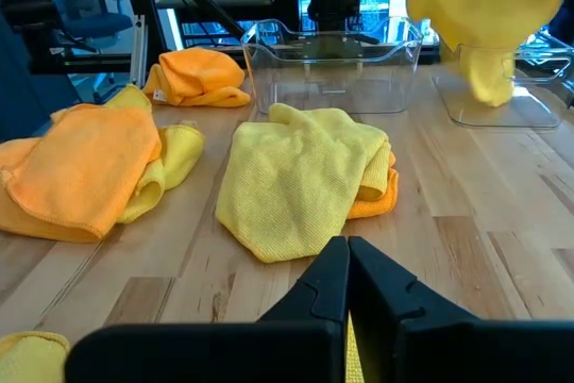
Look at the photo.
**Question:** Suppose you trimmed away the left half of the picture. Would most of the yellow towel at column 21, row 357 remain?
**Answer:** No.

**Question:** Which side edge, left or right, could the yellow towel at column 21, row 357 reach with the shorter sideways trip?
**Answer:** Left.

